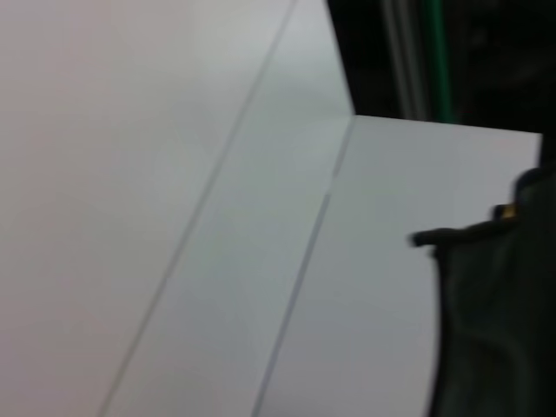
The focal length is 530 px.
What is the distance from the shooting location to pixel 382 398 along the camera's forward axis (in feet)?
2.89

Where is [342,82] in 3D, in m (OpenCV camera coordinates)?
(0.153, -0.283, 1.164)

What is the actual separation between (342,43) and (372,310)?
2213 mm

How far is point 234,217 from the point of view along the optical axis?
789 mm

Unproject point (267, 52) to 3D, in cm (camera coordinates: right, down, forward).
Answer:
(-0.9, -25.2, 84.0)

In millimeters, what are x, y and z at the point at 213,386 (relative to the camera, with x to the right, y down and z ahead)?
(-88, 258, 785)

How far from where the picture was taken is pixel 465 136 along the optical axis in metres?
1.14

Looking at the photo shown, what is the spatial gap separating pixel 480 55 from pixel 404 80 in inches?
25.82

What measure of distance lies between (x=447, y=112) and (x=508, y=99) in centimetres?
49.1

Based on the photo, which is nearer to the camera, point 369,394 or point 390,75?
point 369,394

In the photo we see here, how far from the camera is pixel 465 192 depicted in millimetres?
1059

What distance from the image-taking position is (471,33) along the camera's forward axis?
294.9cm

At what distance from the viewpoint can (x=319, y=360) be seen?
0.94 meters

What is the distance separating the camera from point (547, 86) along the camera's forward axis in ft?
9.79

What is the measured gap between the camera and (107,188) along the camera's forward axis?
0.55m

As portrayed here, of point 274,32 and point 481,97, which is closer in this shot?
point 274,32

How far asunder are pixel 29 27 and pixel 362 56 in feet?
8.59

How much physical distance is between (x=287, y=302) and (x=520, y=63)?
101.06 inches

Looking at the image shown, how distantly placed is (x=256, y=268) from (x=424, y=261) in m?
0.33

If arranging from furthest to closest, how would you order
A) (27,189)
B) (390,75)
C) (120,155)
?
(390,75) → (120,155) → (27,189)

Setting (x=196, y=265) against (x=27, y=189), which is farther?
(x=196, y=265)

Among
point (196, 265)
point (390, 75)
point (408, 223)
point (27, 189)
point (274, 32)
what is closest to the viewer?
point (27, 189)

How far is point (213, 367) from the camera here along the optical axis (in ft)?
2.55
